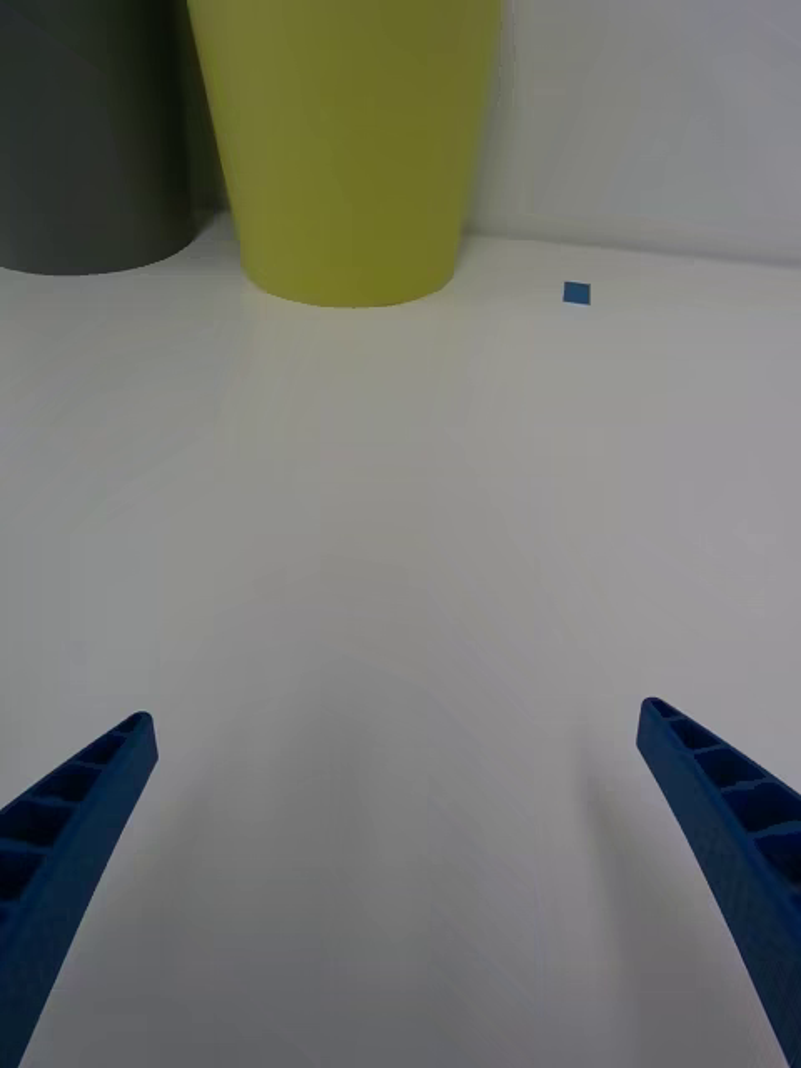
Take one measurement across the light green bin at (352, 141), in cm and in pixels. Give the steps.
Real span ≈ 16.3 cm
Edges: (219, 153), (476, 153)
Span in the image = 476 − 219 = 257 px
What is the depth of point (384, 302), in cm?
44.2
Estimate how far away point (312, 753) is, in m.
0.200
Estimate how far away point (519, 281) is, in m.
0.486
